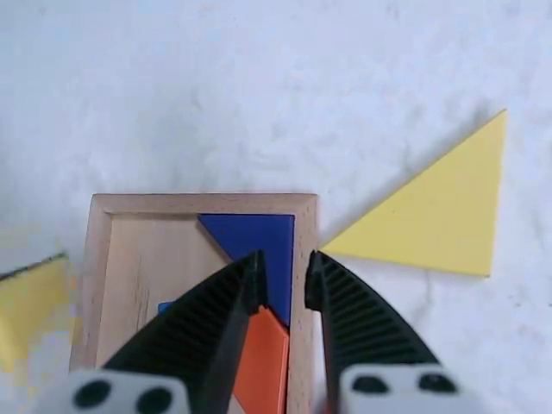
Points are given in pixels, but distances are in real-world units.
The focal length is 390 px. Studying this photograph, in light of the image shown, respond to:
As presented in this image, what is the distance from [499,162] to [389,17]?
8.6cm

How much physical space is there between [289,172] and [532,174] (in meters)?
0.103

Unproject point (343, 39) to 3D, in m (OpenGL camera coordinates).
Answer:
(0.036, 0.080, -0.194)

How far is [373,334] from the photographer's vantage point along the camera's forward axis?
0.092 m

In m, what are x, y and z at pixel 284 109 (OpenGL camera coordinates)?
(0.007, 0.046, -0.197)

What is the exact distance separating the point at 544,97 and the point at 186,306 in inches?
6.55

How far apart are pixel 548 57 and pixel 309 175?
113mm

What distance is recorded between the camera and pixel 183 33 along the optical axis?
222mm

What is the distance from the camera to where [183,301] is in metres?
0.103

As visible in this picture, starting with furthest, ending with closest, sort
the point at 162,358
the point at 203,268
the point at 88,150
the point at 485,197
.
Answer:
the point at 88,150 > the point at 203,268 > the point at 485,197 > the point at 162,358

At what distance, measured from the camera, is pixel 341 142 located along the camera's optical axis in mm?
186

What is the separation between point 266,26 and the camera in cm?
20.7

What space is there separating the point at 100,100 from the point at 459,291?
0.214 m

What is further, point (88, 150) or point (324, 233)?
point (88, 150)

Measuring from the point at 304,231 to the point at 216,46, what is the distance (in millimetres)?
115

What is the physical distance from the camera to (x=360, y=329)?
93 millimetres

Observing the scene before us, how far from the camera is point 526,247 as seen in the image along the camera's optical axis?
15.8cm

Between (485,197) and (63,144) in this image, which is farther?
(63,144)

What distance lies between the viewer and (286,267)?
17.4cm

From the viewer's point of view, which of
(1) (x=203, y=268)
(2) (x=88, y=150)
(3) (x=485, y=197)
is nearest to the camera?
(3) (x=485, y=197)

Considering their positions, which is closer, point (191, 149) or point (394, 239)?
point (394, 239)

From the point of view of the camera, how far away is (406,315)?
0.166 metres

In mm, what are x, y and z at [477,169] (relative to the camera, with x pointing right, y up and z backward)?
(85, 13, -163)
